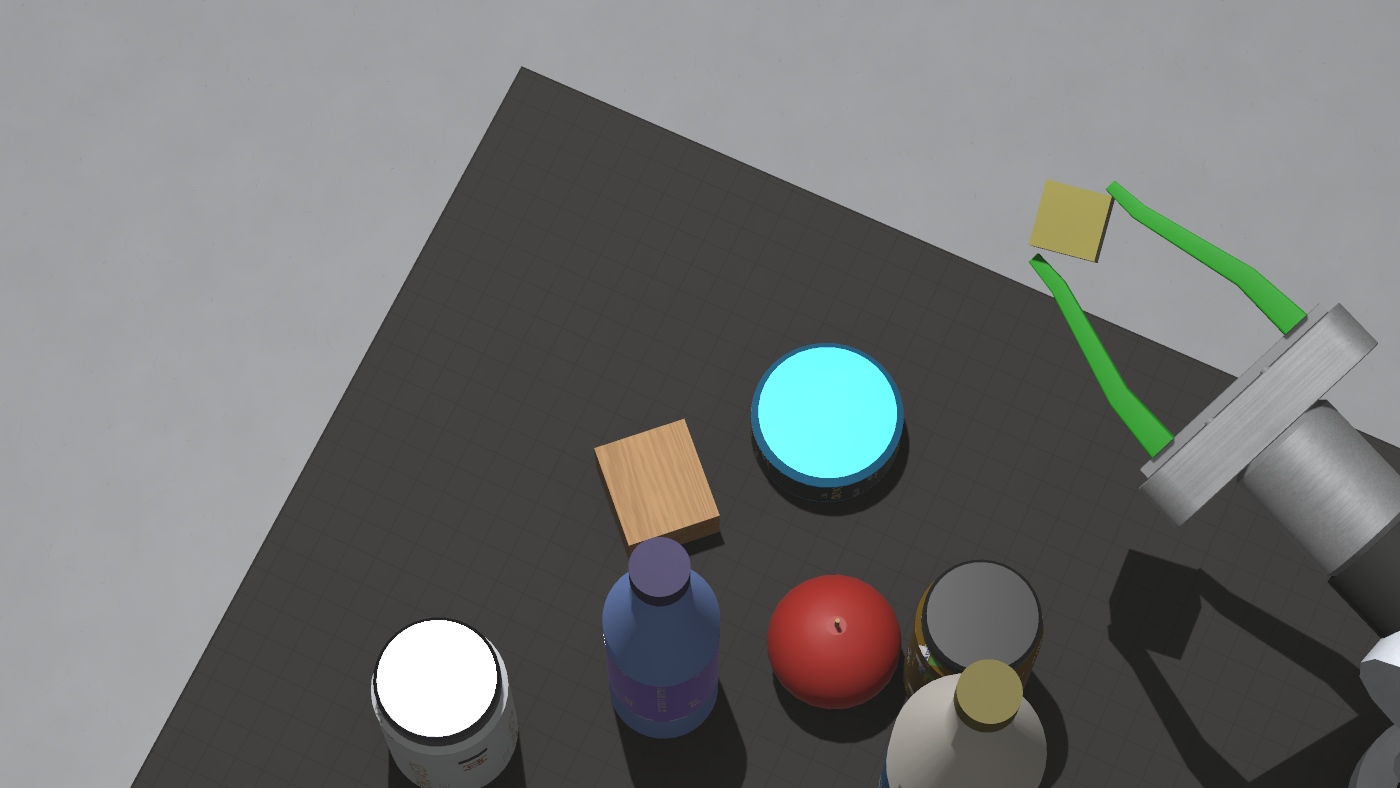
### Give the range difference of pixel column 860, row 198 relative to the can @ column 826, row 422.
About 3.3 feet

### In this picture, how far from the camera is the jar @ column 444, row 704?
About 5.3 feet

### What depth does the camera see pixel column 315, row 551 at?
About 5.8 feet

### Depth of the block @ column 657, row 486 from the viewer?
About 5.7 feet

